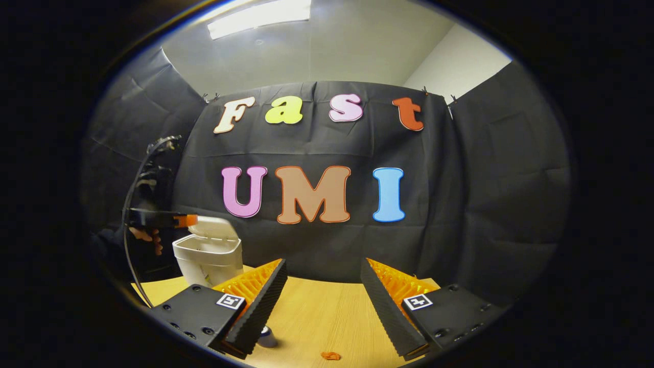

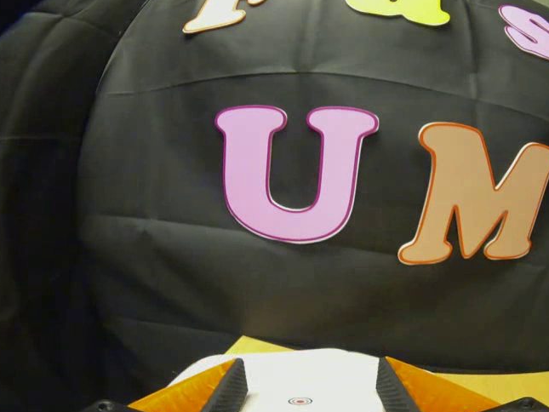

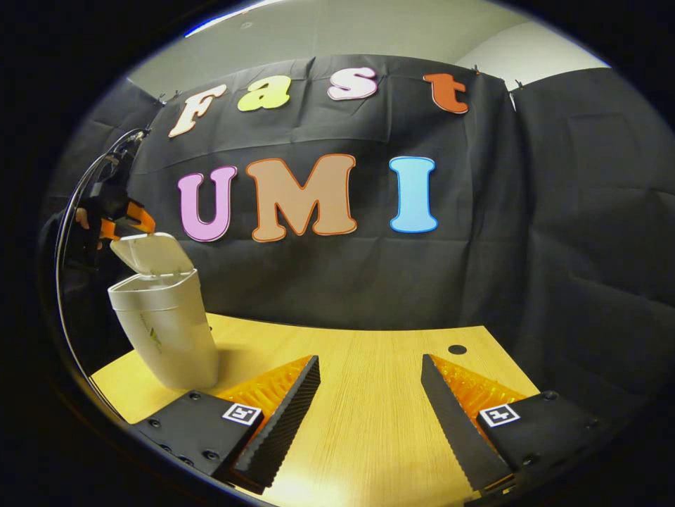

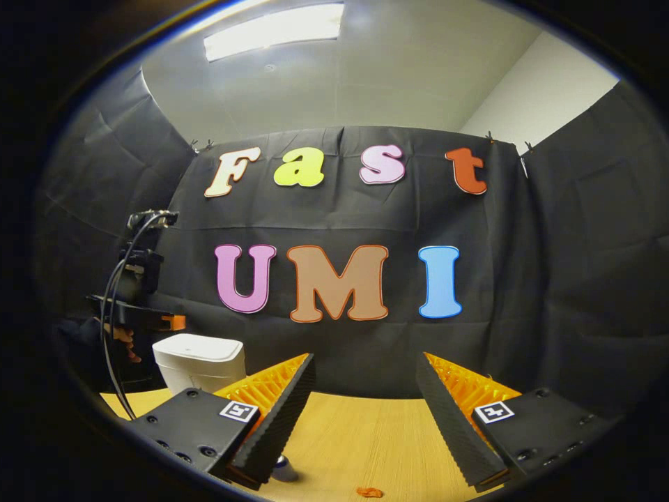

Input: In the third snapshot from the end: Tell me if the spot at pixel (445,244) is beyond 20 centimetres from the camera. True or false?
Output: true
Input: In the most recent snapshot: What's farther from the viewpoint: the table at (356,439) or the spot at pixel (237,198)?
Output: spot at pixel (237,198)
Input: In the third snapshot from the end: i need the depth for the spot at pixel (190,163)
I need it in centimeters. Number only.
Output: 56.4
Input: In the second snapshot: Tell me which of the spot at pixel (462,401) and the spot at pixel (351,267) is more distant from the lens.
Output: spot at pixel (351,267)
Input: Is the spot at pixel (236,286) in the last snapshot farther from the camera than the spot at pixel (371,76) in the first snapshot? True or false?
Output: false
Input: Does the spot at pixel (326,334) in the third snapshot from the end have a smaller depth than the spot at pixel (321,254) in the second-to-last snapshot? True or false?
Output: true
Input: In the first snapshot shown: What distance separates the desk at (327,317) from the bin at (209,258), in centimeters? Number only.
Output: 41.8
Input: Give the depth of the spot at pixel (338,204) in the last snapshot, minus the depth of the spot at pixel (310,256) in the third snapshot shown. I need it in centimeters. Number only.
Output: 12.7
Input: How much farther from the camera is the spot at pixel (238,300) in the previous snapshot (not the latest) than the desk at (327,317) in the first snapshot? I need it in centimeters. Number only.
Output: 39.2
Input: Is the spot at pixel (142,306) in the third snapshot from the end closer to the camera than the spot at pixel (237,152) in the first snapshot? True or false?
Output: true
